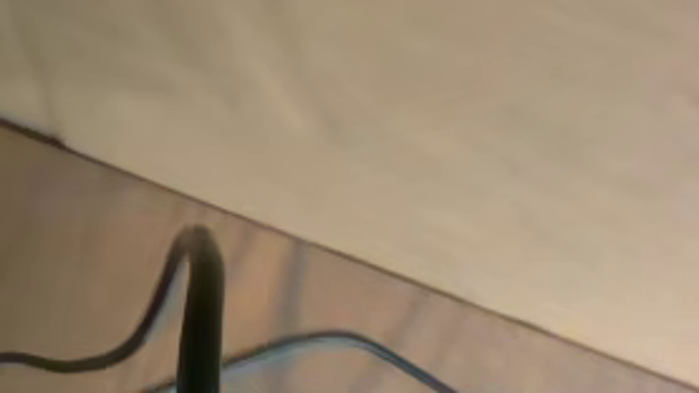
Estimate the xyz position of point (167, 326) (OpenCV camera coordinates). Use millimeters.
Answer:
(-83, 59, 366)

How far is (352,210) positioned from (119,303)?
0.119m

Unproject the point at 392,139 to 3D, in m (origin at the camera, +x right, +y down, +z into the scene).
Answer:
(0.011, -0.017, 0.247)

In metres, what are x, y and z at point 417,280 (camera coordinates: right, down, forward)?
(0.029, 0.038, 0.388)

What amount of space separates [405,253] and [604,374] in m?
0.122

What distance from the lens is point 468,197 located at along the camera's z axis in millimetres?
279

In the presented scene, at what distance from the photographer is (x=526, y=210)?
0.894 ft

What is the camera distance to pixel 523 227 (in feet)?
0.945

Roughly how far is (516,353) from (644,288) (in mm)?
108

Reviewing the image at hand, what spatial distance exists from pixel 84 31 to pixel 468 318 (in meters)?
0.234

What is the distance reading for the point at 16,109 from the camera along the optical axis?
342 mm

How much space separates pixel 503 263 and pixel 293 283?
0.100 metres

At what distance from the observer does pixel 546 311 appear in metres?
0.369

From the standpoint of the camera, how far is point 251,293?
378 millimetres

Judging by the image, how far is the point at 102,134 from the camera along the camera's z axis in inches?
13.21

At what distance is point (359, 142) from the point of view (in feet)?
0.839

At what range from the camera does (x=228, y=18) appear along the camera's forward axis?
0.206 meters
